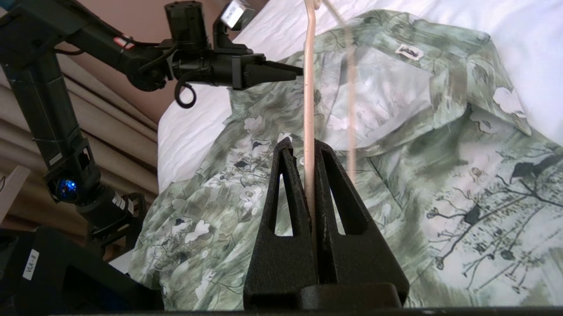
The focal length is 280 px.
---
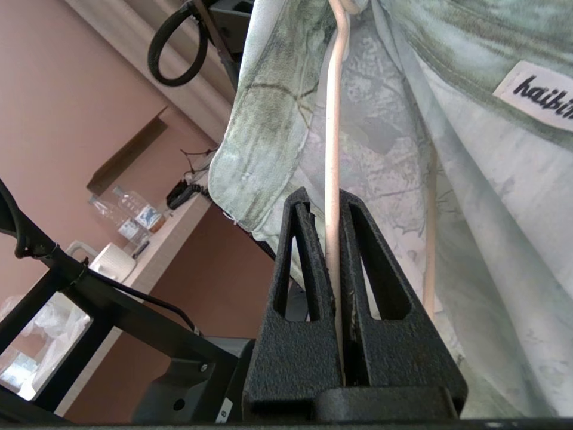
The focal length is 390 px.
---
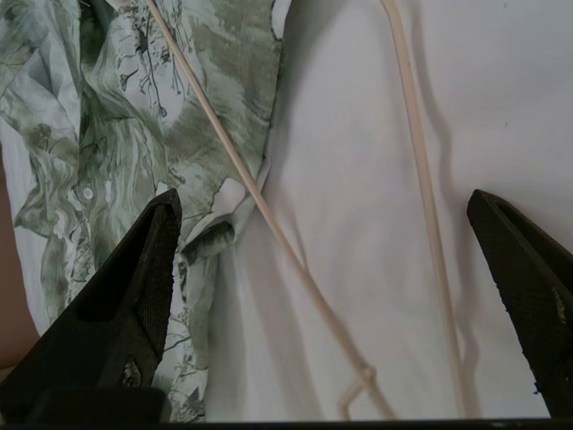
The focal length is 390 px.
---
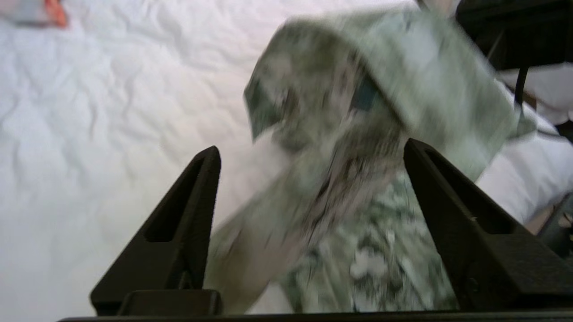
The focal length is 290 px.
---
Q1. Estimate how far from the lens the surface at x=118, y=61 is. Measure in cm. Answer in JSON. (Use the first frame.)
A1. {"answer_cm": 43.0}

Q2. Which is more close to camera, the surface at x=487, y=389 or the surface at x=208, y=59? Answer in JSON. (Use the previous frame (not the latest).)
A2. {"answer": "surface at x=487, y=389"}

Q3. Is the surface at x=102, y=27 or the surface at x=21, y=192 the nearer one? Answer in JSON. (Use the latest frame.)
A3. {"answer": "surface at x=21, y=192"}

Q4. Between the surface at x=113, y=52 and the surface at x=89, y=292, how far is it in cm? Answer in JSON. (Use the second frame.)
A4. {"answer_cm": 150.5}

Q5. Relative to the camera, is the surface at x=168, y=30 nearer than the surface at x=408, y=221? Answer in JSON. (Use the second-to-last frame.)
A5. {"answer": false}

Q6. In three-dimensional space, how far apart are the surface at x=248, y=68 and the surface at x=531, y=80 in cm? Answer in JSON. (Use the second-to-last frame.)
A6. {"answer_cm": 11.6}

